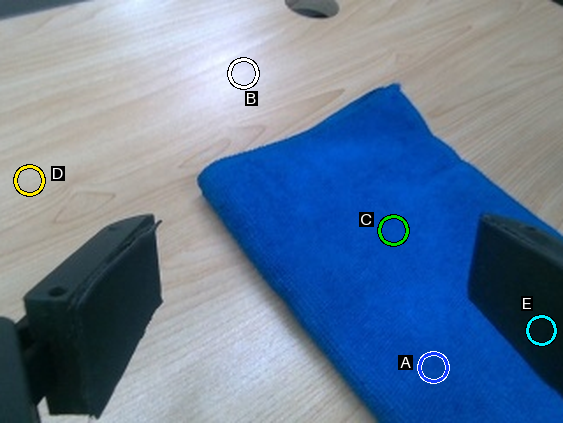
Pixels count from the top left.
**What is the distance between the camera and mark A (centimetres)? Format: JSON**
{"estimate_cm": 16.0}

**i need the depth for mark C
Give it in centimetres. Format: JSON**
{"estimate_cm": 20.3}

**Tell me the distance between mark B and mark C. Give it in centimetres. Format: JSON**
{"estimate_cm": 15.4}

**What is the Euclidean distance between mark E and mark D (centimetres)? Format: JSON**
{"estimate_cm": 22.3}

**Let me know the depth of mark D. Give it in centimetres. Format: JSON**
{"estimate_cm": 19.6}

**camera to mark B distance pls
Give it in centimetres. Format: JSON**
{"estimate_cm": 27.1}

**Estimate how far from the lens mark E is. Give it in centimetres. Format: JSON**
{"estimate_cm": 7.7}

